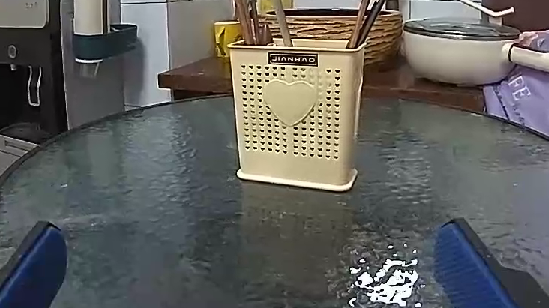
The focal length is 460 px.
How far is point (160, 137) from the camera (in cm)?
69.7
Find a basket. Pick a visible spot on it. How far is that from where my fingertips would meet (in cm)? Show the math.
Where the fingertips would meet: pixel (252, 216), depth ≈ 12.9 cm
Basket: pixel (296, 97), depth ≈ 48.3 cm
Forward = object depth - fingertip depth = 48.3 - 12.9 = 35.4 cm
Right of the fingertips ≈ 4.9 cm
Down from the fingertips ≈ -2.8 cm
Distance = √(forward² + right² + down²) = √(35.4² + 4.9² + (-2.8)²) = 35.8 cm
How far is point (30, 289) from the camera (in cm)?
9.2
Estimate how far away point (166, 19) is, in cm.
122.6
